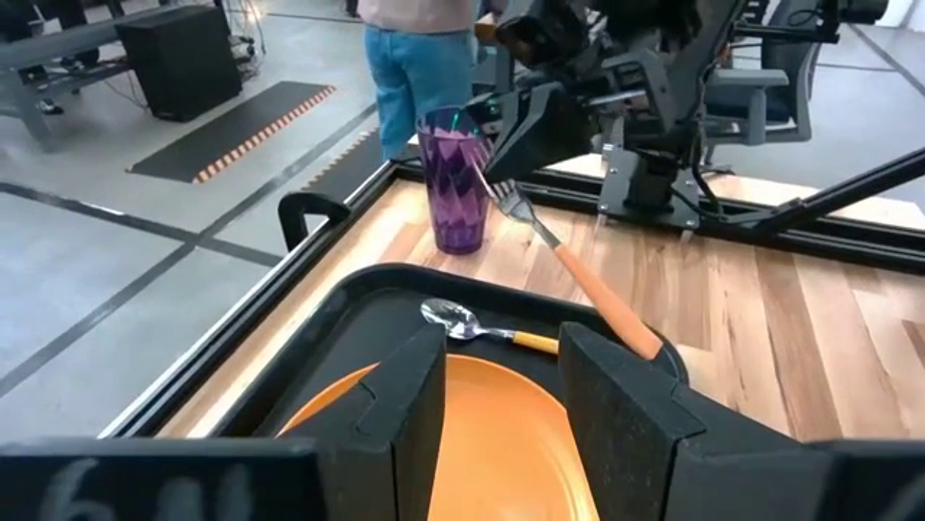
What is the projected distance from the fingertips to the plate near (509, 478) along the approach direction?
Close to 7in.

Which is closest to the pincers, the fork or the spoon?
Should be the fork.

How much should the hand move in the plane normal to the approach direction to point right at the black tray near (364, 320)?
Go 5in to the left and 7in down.

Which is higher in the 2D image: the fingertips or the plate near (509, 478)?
The fingertips are higher in the 2D image.

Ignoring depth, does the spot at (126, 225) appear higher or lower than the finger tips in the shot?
The spot at (126, 225) is higher in the shot.

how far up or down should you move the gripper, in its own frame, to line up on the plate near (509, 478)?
It's 9in down.

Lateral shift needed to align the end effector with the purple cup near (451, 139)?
1in to the left, roughly.

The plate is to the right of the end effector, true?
yes

